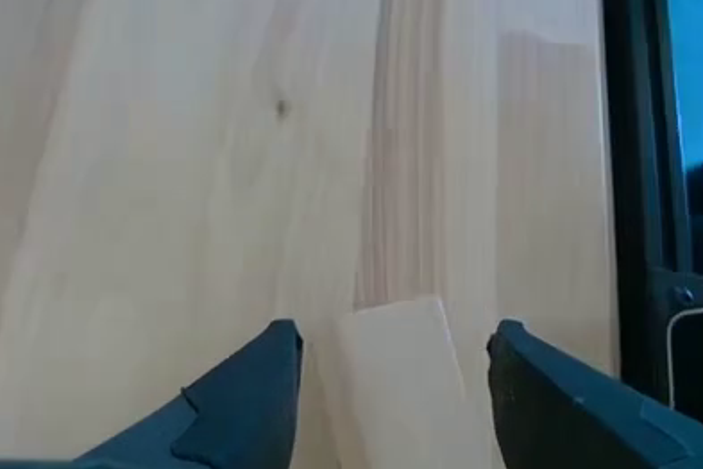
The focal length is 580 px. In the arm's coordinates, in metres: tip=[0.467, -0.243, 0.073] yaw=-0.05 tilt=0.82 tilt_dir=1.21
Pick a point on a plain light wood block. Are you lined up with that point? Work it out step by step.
Plain light wood block: at (399, 439)
Spot straight below the gripper: (304, 410)
Error right in the picture ≈ 0.017 m
Error up in the picture ≈ -0.010 m
Picture right, in the arm's axes = (cos(yaw), sin(yaw)) = (cos(-0.05), sin(-0.05)) = (0.999, -0.050)
Picture up, in the arm's axes = (-sin(yaw), cos(yaw)) = (0.050, 0.999)
Move = error right × picture right + error up × picture up = 0.017 × (0.999, -0.050) + (-0.010) × (0.050, 0.999) = (0.016, -0.011) m
New position = tip + move = (0.467, -0.243) + (0.016, -0.011) = (0.483, -0.254) m
Distance to move = √(0.016² + (-0.011)²) = 0.019 m
Lined up (within 0.02 m)? 0.019 < 0.02, so yes
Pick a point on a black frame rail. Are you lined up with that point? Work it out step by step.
Black frame rail: at (634, 144)
Spot straight below the gripper: (304, 410)
Error right in the picture ≈ 0.120 m
Error up in the picture ≈ 0.100 m
Picture right, in the arm's axes = (cos(yaw), sin(yaw)) = (cos(-0.05), sin(-0.05)) = (0.999, -0.050)
Picture up, in the arm's axes = (-sin(yaw), cos(yaw)) = (0.050, 0.999)
Move = error right × picture right + error up × picture up = 0.120 × (0.999, -0.050) + 0.100 × (0.050, 0.999) = (0.125, 0.094) m
New position = tip + move = (0.467, -0.243) + (0.125, 0.094) = (0.592, -0.149) m
Distance to move = √(0.125² + 0.094²) = 0.156 m
Lined up (within 0.02 m)? 0.156 ≥ 0.02, so no
